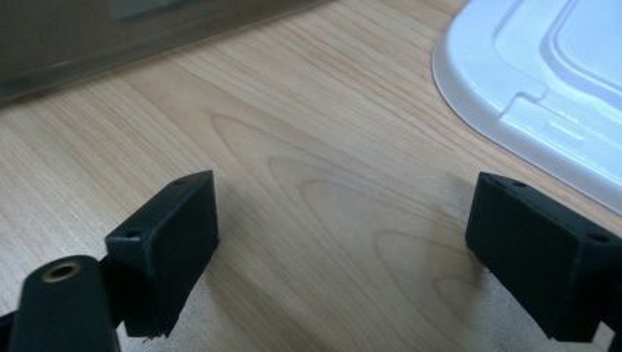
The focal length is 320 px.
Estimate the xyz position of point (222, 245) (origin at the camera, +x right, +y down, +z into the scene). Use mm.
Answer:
(-28, 22, 100)

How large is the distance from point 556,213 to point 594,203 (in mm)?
63

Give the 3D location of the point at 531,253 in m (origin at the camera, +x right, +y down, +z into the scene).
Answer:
(0.047, 0.016, 0.067)

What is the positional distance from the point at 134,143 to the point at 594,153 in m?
0.161

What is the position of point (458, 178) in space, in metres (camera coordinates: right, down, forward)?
(0.052, 0.001, 0.111)

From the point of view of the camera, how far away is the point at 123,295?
2.38 inches

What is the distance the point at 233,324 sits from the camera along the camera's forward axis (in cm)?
9.0

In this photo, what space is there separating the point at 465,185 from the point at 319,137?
0.178 ft

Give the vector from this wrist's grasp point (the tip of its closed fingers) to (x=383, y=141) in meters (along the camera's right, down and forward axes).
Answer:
(0.018, -0.019, 0.006)

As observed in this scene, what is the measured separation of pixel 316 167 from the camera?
113 millimetres

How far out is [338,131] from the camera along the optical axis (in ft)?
0.395

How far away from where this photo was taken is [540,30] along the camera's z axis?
0.435 feet

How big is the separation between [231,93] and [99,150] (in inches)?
2.10

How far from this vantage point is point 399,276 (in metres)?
0.096

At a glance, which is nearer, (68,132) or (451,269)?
(451,269)

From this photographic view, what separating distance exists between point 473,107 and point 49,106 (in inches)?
6.52

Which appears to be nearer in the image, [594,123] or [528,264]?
[528,264]

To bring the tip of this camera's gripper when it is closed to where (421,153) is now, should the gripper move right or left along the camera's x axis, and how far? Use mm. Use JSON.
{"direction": "right", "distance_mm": 32}

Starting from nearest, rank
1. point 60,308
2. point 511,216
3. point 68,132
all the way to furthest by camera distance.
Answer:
point 60,308
point 511,216
point 68,132

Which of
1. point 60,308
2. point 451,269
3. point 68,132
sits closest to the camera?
point 60,308

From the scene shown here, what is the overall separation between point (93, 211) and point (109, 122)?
0.038 metres

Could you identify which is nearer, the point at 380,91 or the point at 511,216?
the point at 511,216

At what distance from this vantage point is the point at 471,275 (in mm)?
96

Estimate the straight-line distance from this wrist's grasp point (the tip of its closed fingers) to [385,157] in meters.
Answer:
0.022

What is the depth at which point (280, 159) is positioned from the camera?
0.377ft

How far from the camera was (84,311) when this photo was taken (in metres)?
0.048

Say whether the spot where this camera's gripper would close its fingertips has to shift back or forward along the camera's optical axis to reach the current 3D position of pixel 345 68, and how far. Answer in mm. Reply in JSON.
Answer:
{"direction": "forward", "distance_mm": 23}
